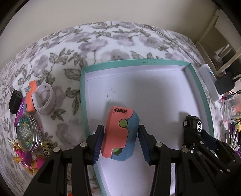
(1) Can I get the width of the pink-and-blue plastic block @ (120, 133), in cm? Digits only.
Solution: 4.1
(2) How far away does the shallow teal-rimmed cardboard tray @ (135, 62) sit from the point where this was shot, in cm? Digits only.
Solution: 14.6
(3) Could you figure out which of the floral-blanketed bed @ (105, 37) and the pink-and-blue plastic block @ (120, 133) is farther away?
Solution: floral-blanketed bed
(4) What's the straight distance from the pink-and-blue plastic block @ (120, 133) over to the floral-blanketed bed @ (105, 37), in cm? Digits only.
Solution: 22.8
